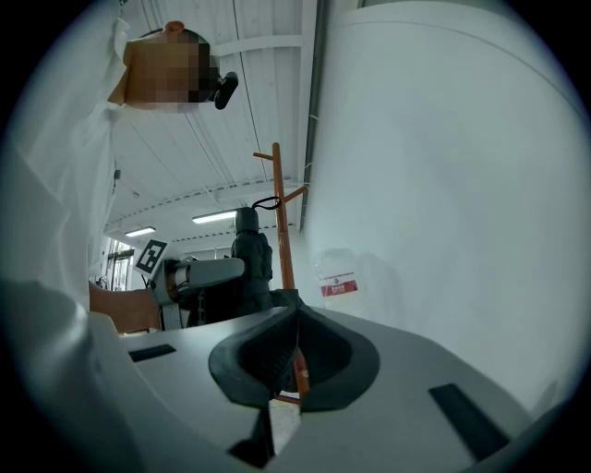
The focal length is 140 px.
How much more distant from the viewpoint is the surface at (x=305, y=201) than the surface at (x=386, y=255)? I need it in millimetres.
2314 mm
Along the camera's viewing axis, how much farther is the surface at (x=265, y=112) than the surface at (x=368, y=183)? I need it in millimetres.
604 mm
Which is nearer to us in this shot, the surface at (x=218, y=229) or the surface at (x=283, y=253)?
the surface at (x=283, y=253)
How far from the camera would you say the surface at (x=333, y=172) is? I need it in millimetres.
1148 mm
How far apart, point to point, are the surface at (x=368, y=183) and the surface at (x=333, y=172)? I need it in millimetres.
564 mm
